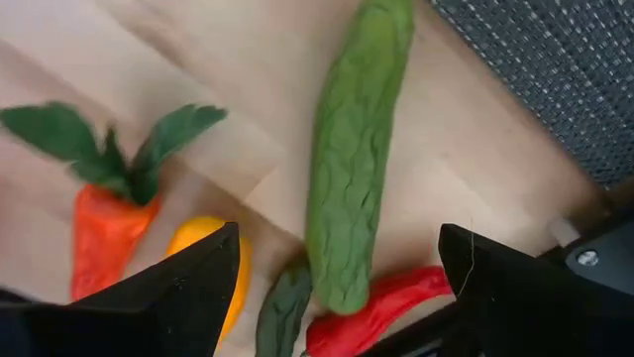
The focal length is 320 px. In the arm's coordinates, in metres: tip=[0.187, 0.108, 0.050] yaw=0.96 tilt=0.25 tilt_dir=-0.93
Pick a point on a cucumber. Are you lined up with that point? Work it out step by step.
Cucumber: pixel (353, 158)
Spot straight below the gripper: (346, 180)
Error right in the image ~ 0.002 m
Error up in the image ~ 0.011 m
Image right, in the arm's axes = (cos(yaw), sin(yaw)) = (cos(0.96), sin(0.96)) = (0.574, 0.819)
Image up, in the arm's axes = (-sin(yaw), cos(yaw)) = (-0.819, 0.574)
Move = error right * image right + error up * image up = 0.002 * (0.574, 0.819) + 0.011 * (-0.819, 0.574) = (-0.008, 0.008) m
New position = tip + move = (0.187, 0.108) + (-0.008, 0.008) = (0.179, 0.116) m
Length of the move = sqrt((-0.008)**2 + 0.008**2) = 0.011 m
Lined up (within 0.02 m)? 0.011 < 0.02, so yes
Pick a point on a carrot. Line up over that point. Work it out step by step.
Carrot: pixel (104, 233)
Spot straight below the gripper: (346, 180)
Error right in the image ~ -0.116 m
Error up in the image ~ -0.032 m
Image right, in the arm's axes = (cos(yaw), sin(yaw)) = (cos(0.96), sin(0.96)) = (0.574, 0.819)
Image up, in the arm's axes = (-sin(yaw), cos(yaw)) = (-0.819, 0.574)
Move = error right * image right + error up * image up = -0.116 * (0.574, 0.819) + (-0.032) * (-0.819, 0.574) = (-0.040, -0.113) m
New position = tip + move = (0.187, 0.108) + (-0.040, -0.113) = (0.147, -0.005) m
Length of the move = sqrt((-0.040)**2 + (-0.113)**2) = 0.120 m
Lined up before the move (within 0.02 m)? 0.120 >= 0.02, so no
